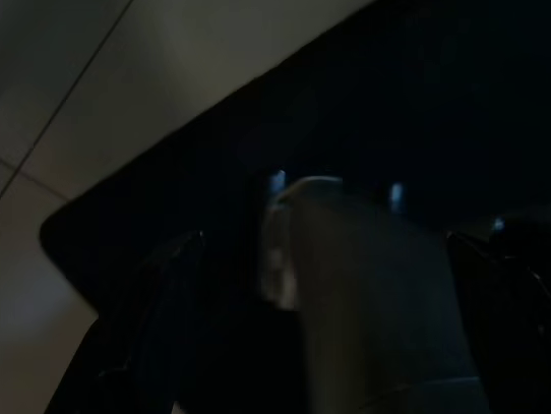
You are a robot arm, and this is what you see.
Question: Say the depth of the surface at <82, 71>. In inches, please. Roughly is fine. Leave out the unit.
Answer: 23

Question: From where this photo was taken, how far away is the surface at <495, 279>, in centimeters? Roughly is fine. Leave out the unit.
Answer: 8

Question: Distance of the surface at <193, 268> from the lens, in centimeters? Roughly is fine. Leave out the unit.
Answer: 11

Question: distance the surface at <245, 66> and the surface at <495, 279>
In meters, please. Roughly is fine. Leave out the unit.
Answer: 0.57

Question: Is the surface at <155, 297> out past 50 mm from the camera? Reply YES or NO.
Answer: YES

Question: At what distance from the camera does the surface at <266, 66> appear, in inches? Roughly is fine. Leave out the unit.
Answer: 24

